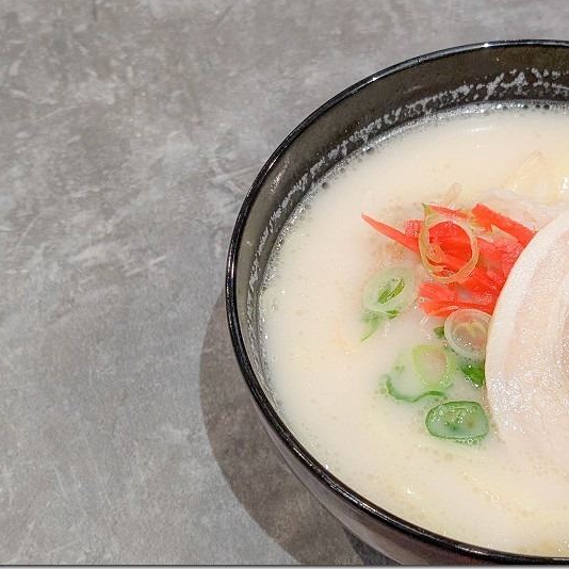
**Question:** What distance separates the ramen bowl @ (554, 87) from the camera? Measure in meters.
**Answer:** 0.412 m.

**Question:** Need depth of the sliced green onion @ (438, 253) from the camera. Measure in meters.
**Answer:** 0.360 m.

**Question:** From where the camera sits, does the surface at (98, 84) lie nearer than the surface at (337, 405)? Answer yes or no.
**Answer:** No.

